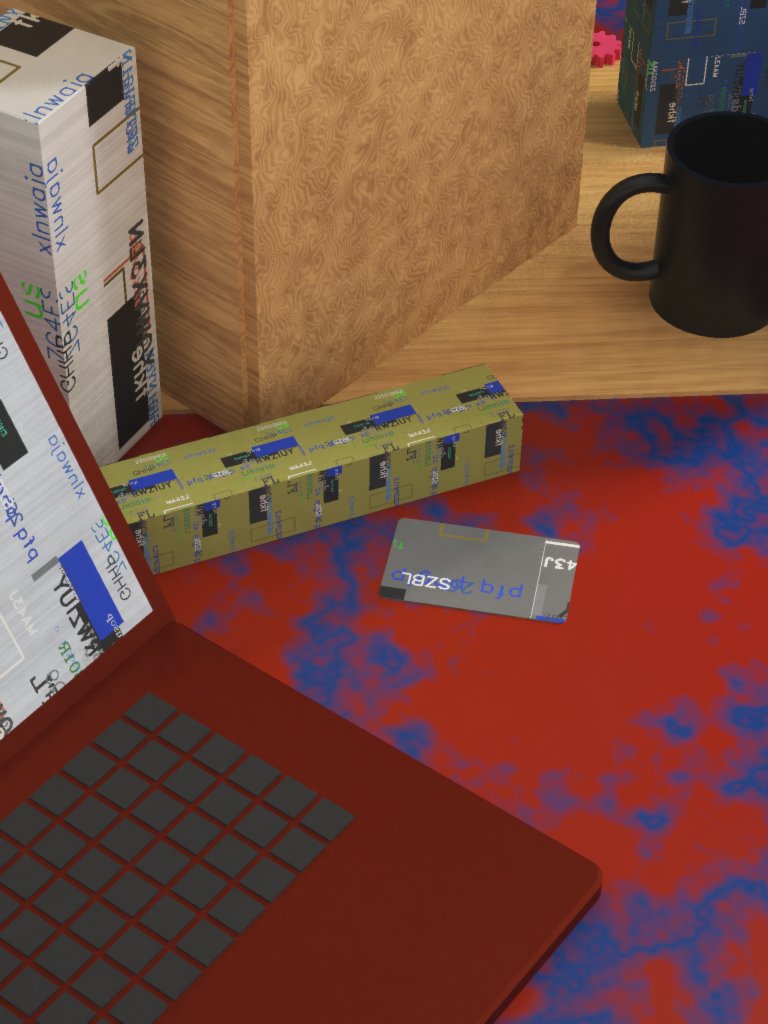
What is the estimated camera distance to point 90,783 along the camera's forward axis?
89.3 centimetres

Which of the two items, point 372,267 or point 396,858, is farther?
point 372,267

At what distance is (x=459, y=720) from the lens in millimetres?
938

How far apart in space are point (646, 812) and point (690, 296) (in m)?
0.32

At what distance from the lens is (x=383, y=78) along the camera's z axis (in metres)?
1.00

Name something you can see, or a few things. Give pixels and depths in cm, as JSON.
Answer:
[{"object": "card", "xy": [480, 570], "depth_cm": 100.5}]

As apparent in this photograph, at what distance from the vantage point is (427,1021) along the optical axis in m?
0.81

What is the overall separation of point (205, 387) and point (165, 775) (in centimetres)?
23.7

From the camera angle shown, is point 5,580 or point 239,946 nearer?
point 239,946

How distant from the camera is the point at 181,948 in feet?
2.73

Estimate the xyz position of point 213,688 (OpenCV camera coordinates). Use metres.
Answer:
(-0.073, 0.075, 0.933)

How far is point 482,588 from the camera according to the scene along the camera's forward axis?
1.00 m

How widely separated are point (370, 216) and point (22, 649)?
0.28m

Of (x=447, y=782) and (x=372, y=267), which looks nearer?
(x=447, y=782)

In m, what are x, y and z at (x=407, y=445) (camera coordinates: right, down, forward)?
(0.011, -0.031, 1.014)

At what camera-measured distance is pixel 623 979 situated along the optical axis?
841 mm

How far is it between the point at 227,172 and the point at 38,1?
0.12 meters

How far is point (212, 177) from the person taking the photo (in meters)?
0.97
